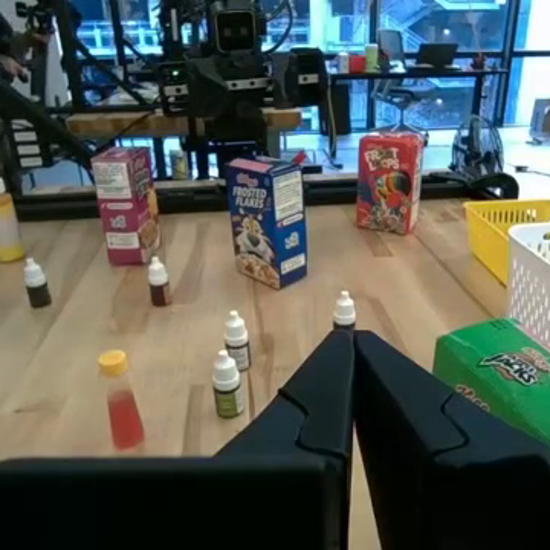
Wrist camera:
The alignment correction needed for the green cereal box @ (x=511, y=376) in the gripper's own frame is 61 millimeters to the right and 43 millimeters down.
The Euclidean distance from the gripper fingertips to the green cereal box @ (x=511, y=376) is 95 millimeters.
